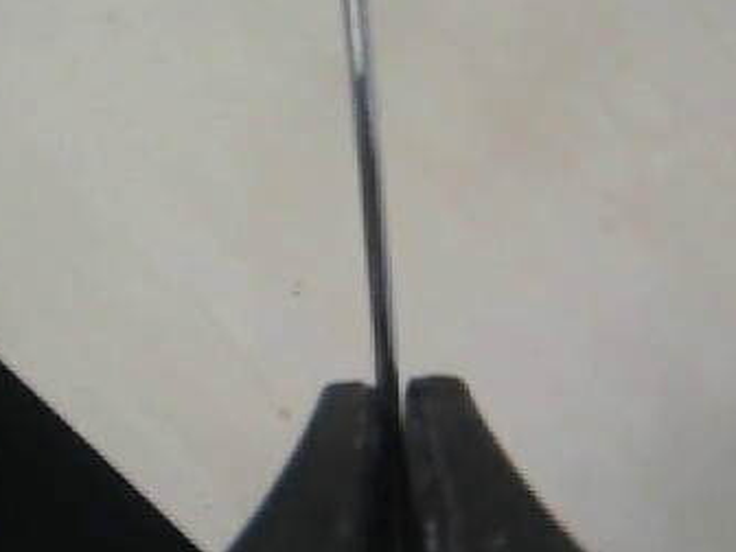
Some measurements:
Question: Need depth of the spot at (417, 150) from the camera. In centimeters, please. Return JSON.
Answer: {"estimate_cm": 17.8}

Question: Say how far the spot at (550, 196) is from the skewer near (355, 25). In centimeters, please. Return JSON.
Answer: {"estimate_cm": 4.2}

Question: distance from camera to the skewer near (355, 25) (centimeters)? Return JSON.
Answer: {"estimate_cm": 17.3}

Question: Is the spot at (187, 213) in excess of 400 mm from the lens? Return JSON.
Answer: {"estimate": false}

